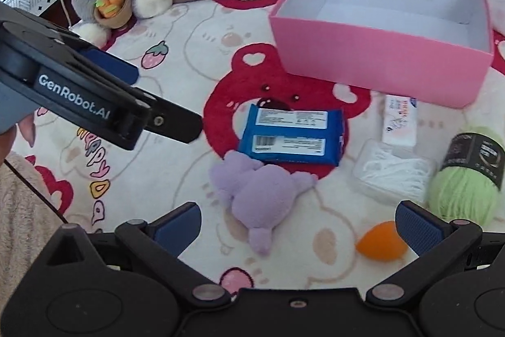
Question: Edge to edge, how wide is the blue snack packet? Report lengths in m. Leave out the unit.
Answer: 0.070

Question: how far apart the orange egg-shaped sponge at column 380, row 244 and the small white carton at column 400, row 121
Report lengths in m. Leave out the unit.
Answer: 0.160

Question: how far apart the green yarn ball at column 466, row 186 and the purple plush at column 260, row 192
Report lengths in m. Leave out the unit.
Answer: 0.209

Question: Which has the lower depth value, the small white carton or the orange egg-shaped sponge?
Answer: orange egg-shaped sponge

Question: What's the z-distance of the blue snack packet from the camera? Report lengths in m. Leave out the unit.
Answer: 0.377

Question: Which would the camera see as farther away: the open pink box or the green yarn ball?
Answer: open pink box

